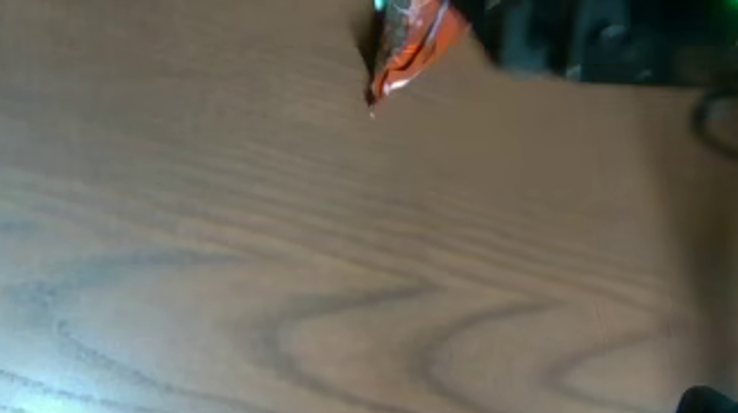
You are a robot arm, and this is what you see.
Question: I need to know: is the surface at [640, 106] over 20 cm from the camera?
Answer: yes

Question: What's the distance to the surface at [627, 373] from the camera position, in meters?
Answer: about 0.499 m

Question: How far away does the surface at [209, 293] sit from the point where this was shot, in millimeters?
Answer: about 370 mm

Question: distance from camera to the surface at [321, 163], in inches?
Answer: about 15.1 in

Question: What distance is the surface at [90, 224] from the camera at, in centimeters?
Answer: about 33.9 cm

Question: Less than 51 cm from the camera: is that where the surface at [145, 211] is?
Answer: yes

